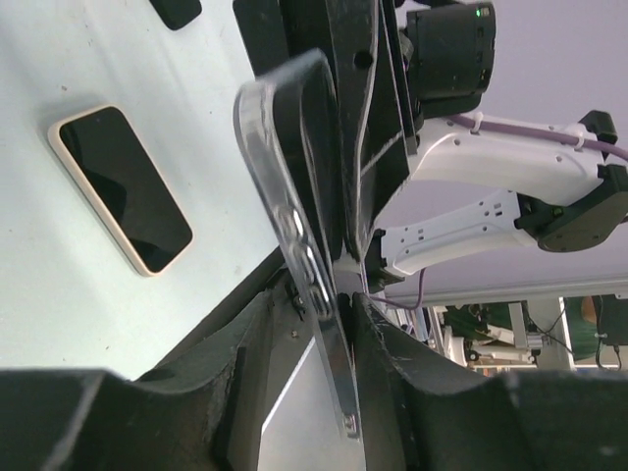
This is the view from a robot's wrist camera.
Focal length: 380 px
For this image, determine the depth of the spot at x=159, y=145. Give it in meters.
around 0.397 m
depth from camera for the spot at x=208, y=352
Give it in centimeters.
around 7.9 cm
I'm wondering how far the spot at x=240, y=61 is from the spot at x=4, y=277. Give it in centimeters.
around 42.7 cm
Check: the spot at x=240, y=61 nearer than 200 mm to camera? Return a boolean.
false
